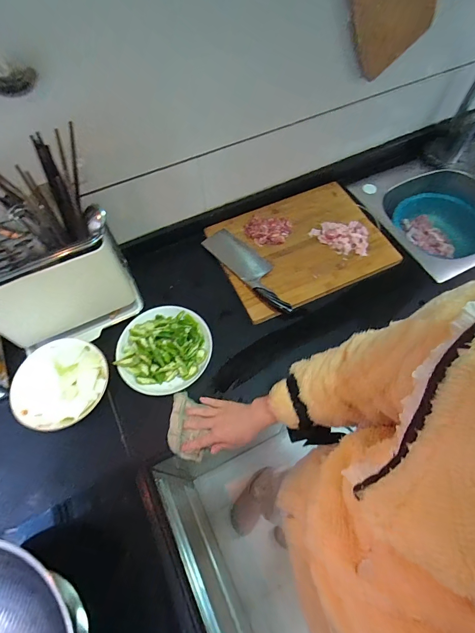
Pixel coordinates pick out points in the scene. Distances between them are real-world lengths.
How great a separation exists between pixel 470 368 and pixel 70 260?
585 millimetres

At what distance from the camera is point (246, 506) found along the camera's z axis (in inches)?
51.11

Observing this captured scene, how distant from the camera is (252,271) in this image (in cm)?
79.4

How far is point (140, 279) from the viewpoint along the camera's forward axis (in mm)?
794

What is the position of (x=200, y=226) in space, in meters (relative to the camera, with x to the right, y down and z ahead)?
(-0.096, -0.231, 0.861)

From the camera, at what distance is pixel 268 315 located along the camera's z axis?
0.746 m

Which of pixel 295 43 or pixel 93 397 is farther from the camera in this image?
pixel 295 43

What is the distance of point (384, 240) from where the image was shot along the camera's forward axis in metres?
0.834

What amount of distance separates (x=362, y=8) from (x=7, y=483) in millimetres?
1122

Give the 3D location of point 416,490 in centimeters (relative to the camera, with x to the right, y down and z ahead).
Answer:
(11.1, 10.8, 20.7)

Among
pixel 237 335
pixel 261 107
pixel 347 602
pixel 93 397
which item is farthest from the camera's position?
pixel 261 107

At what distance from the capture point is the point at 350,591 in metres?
0.280

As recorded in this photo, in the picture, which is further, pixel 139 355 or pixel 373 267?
pixel 373 267

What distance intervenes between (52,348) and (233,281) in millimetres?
415

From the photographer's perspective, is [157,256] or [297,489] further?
[157,256]

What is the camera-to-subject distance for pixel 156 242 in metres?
0.817

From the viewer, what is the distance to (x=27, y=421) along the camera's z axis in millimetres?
619

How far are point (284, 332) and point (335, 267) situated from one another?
0.206 meters

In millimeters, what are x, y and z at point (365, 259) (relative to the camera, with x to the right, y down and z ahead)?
(308, -136, 801)

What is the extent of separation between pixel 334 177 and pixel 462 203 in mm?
413

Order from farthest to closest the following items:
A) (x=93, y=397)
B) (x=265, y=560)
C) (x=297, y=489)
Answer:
(x=265, y=560) > (x=93, y=397) > (x=297, y=489)

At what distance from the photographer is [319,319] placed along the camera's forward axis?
775 millimetres

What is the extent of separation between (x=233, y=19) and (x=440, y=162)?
2.231 feet
